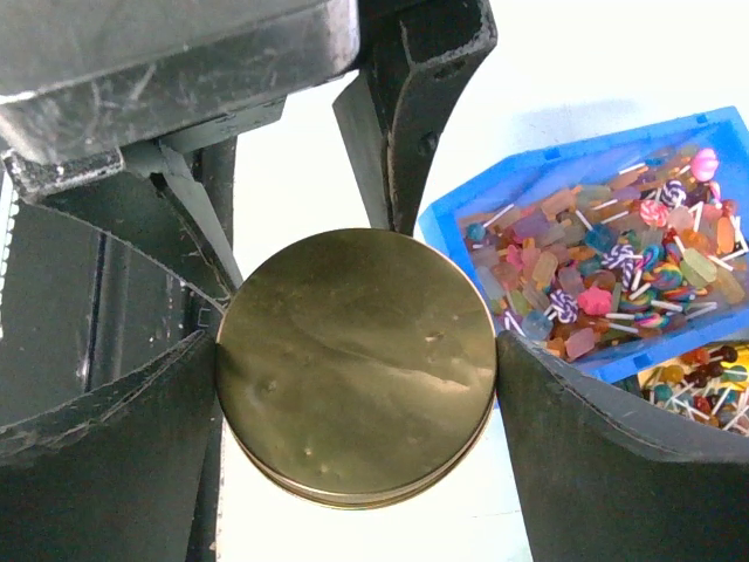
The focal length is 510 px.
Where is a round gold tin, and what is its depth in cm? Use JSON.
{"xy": [354, 364], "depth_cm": 14.1}
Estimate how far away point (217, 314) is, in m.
0.375
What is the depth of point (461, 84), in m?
0.117
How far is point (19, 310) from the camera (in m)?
0.336
